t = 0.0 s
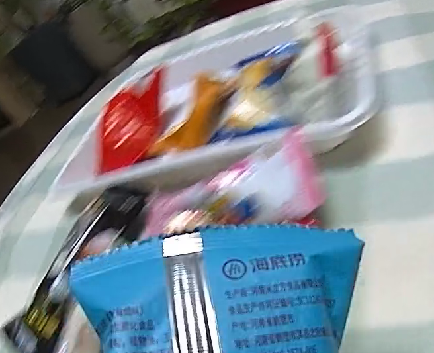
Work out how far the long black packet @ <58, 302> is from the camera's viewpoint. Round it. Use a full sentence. The long black packet @ <58, 302> is at a depth of 0.24 m.
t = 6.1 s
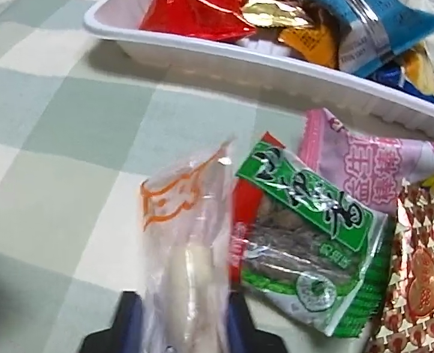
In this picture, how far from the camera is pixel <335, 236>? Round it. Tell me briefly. Judging by eye, pixel <335, 236> is 0.13 m from the camera.
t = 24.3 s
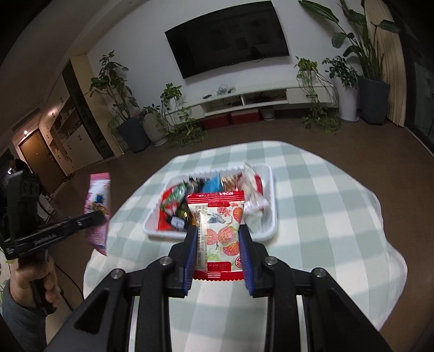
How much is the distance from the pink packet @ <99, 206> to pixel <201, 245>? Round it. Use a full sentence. distance from the pink packet @ <99, 206> to pixel <201, 245> is roughly 0.17 m
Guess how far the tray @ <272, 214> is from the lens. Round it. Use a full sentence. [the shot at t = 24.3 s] The z-distance from the camera to the tray @ <272, 214> is 0.26 m.
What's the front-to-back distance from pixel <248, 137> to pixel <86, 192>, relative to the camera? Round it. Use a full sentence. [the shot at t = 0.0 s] The depth gap between pixel <248, 137> and the farther pixel <86, 192> is 0.07 m.
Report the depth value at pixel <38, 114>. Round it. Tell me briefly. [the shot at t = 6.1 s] The camera is separated from pixel <38, 114> by 0.17 m.
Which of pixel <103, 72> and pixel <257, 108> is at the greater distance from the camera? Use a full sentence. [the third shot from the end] Comparing how far pixel <103, 72> and pixel <257, 108> are from the camera, the farther is pixel <103, 72>.
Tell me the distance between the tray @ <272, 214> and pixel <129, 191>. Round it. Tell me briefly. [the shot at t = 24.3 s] Between the tray @ <272, 214> and pixel <129, 191>, the distance is 1.65 m.
